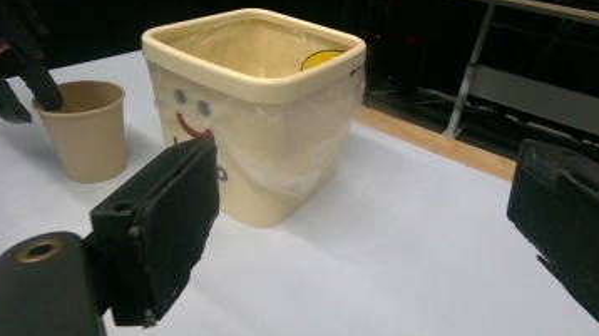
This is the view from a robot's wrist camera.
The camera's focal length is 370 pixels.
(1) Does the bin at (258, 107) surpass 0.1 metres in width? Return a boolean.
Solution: True
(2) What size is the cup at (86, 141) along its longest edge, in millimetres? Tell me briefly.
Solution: In real life, the cup at (86, 141) is about 98 millimetres long.
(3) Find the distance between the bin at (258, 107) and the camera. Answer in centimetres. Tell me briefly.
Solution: The estimated depth of the bin at (258, 107) from the camera is 26 centimetres.
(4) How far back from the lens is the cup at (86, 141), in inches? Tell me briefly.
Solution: The camera sees the cup at (86, 141) at a depth of 13 inches.
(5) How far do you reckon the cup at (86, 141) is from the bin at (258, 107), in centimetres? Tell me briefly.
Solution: Straight-line distance, the cup at (86, 141) to the bin at (258, 107): 18 centimetres.
